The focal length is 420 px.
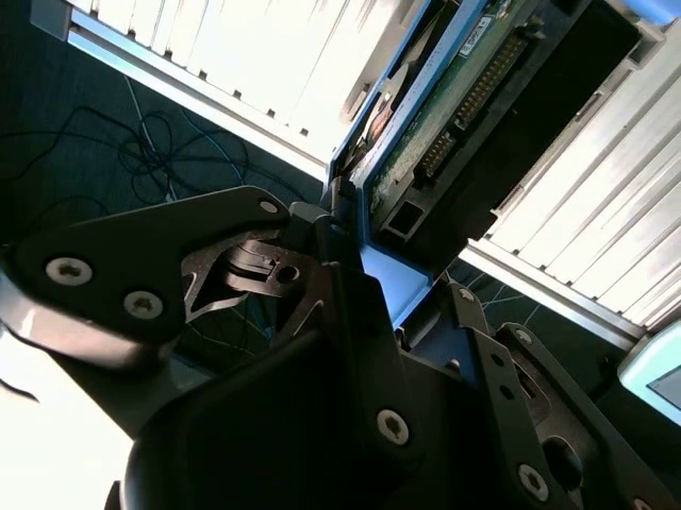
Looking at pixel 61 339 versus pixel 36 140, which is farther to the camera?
pixel 36 140

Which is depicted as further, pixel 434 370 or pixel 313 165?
pixel 313 165

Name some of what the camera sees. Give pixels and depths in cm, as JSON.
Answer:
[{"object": "disk", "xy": [468, 86], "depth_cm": 11.2}]

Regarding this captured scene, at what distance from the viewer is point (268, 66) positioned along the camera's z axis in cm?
42.5

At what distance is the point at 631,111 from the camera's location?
0.41 metres

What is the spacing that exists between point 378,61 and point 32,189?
154.7 cm

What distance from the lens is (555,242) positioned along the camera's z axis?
48.2 centimetres

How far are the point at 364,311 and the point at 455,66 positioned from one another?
8.5 centimetres

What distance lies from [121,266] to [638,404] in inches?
81.30

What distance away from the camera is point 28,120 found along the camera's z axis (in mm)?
1363

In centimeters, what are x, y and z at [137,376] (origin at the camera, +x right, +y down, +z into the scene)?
(-3.3, 2.0, 6.9)

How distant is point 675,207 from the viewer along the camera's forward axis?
447 millimetres

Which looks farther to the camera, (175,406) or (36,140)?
(36,140)

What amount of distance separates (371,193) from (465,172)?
0.137 feet

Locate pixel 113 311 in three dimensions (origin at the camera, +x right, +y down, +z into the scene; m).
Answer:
(-0.036, 0.009, 0.066)

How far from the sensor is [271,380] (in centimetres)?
7.2

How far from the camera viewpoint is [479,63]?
0.11 metres

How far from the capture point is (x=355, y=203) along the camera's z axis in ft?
0.49
